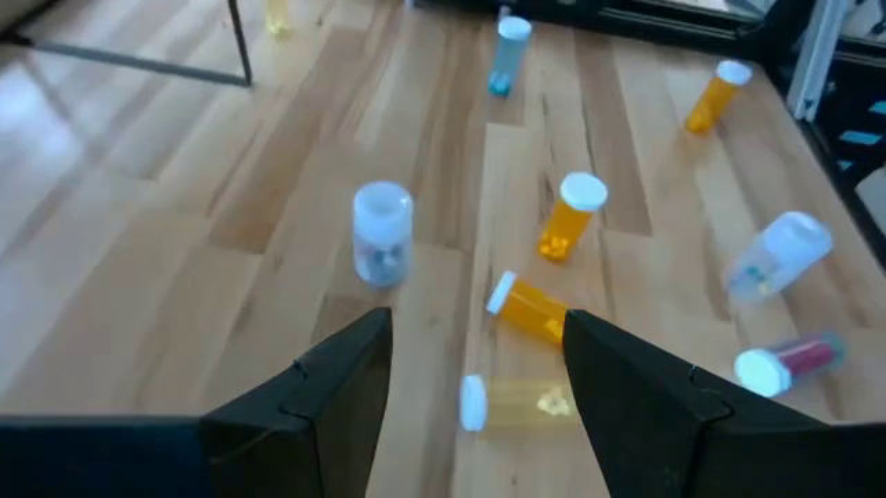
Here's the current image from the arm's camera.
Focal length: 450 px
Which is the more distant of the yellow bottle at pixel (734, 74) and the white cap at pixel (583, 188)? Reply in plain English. The more distant is the yellow bottle.
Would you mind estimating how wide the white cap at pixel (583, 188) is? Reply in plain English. My estimate is 28 mm.
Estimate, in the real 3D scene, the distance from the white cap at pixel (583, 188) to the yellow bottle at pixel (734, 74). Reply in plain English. They're about 223 mm apart.
